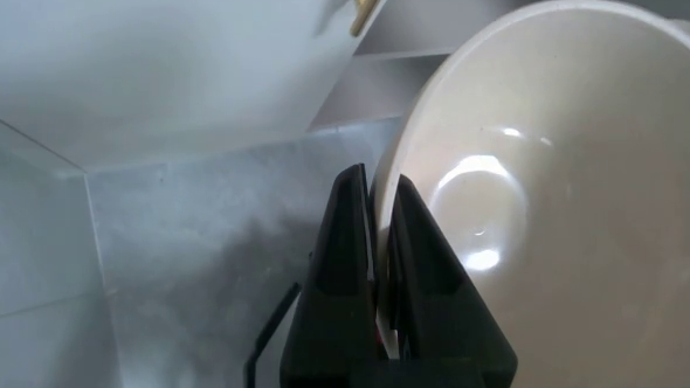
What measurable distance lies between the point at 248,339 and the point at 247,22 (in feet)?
2.317

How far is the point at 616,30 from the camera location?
0.127 meters

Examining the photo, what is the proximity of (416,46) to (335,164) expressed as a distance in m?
0.413

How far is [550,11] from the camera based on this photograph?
0.380 feet

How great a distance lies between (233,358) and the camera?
0.822m

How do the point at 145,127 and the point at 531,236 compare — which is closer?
the point at 531,236

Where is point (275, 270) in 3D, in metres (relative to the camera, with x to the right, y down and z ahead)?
(-0.159, 0.175, 0.861)

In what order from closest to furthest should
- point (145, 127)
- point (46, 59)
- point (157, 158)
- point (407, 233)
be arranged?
1. point (407, 233)
2. point (46, 59)
3. point (145, 127)
4. point (157, 158)

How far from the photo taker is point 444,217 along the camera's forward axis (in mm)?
169

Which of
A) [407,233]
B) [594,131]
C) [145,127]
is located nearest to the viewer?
[407,233]

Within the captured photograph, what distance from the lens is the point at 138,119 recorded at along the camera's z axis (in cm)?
47.5

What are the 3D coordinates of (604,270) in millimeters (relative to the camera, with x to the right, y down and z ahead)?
(115, 34, 165)

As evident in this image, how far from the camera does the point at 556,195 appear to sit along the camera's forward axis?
0.574 ft

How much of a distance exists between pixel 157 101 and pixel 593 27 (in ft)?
1.420

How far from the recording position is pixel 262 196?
86.9cm

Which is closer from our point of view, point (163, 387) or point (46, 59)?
point (46, 59)

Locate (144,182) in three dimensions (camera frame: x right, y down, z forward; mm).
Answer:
(-425, -23, 797)

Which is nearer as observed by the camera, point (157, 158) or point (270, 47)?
point (270, 47)

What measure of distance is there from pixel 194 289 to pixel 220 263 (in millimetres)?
74

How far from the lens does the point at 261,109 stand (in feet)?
1.823

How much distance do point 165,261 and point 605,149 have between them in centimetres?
81.5

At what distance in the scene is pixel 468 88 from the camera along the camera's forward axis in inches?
5.40

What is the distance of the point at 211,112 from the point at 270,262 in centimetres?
43.6
